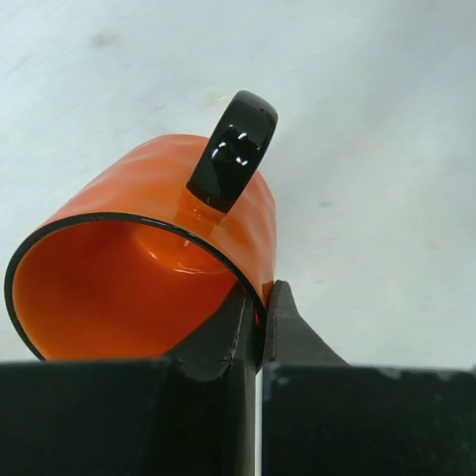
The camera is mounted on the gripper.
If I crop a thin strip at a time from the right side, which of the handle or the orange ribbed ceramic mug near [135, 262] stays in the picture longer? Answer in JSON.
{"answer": "the orange ribbed ceramic mug"}
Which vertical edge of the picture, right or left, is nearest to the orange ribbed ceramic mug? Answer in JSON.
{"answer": "left"}
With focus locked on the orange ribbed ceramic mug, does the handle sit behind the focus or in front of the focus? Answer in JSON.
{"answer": "in front of the focus"}
